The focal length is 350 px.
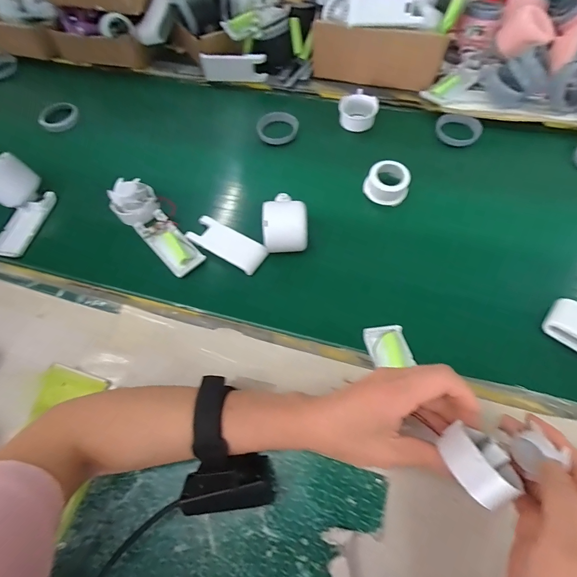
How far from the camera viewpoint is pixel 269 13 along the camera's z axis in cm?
54.2

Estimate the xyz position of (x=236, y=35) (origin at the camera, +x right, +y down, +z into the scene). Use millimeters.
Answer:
(-81, -397, 542)

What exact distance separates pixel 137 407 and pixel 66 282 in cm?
20.6

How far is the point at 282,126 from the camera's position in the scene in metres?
0.524

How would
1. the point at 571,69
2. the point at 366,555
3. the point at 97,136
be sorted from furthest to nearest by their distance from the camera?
the point at 97,136
the point at 571,69
the point at 366,555

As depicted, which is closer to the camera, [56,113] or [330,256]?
[330,256]

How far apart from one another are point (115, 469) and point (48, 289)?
240 millimetres

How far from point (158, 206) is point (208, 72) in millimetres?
286

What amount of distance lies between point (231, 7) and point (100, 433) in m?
0.635

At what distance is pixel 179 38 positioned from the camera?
62.1 centimetres

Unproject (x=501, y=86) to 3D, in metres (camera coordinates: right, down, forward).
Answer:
(0.295, -0.281, 0.479)

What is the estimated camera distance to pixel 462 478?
228 mm

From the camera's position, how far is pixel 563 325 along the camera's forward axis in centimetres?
34.4

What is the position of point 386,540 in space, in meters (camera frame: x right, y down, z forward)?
(0.079, 0.203, 0.278)

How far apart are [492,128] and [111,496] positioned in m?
0.658

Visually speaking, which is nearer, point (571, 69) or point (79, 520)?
point (79, 520)

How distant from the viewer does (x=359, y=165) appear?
0.514m

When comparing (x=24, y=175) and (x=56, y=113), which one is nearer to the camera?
(x=24, y=175)

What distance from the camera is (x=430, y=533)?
0.278 metres

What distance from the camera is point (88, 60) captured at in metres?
0.652

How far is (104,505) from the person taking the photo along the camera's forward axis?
29.9 cm

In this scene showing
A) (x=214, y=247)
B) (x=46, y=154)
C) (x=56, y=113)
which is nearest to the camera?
(x=214, y=247)

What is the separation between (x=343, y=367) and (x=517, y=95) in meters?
0.463
